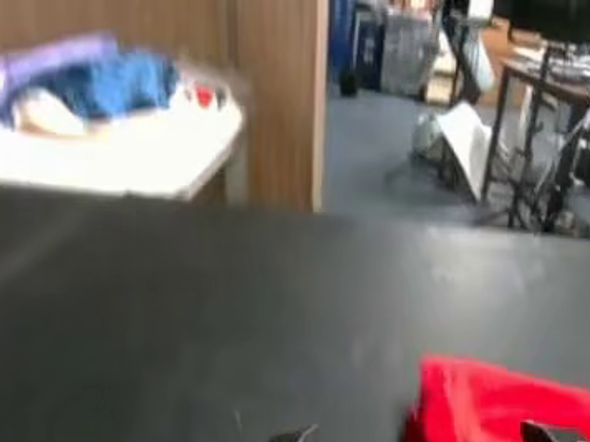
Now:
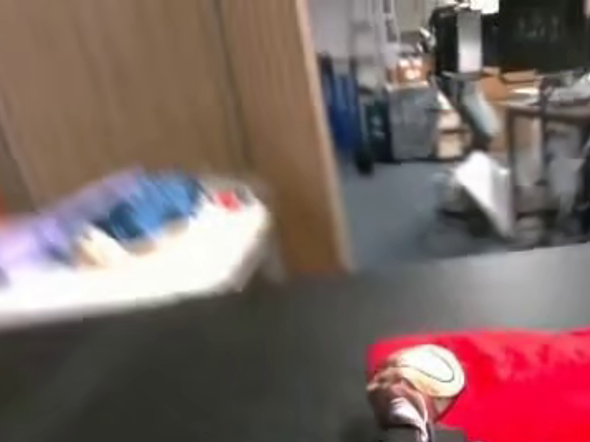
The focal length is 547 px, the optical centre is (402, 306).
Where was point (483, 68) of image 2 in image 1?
[492, 18]
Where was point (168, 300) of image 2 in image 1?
[114, 191]
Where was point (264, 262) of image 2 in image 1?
[224, 170]
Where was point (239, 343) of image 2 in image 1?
[191, 264]
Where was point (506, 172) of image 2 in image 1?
[488, 132]
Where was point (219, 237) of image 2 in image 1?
[186, 133]
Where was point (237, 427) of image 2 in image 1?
[176, 362]
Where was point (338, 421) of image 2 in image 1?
[286, 377]
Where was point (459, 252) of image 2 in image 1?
[426, 202]
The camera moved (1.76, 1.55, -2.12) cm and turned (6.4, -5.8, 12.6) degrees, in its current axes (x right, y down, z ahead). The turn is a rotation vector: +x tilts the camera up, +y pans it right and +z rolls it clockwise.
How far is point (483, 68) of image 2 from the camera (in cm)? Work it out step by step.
Match in image 1: (492, 18)
Lens distortion: small
Corrected for the turn = (492, 18) rotated by (-6.4, 5.8, -12.6) degrees = (487, 70)
Parallax in x = 487 - 483 = 4 px, too small to triangulate
Depth ≈ 264.8 cm
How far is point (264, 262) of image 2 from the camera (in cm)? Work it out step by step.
Match in image 1: (224, 170)
Lens distortion: small
Corrected for the turn = (224, 170) rotated by (-6.4, 5.8, -12.6) degrees = (268, 270)
Parallax in y = 270 - 262 = 8 px, too small to triangulate
Depth ≈ 110.2 cm
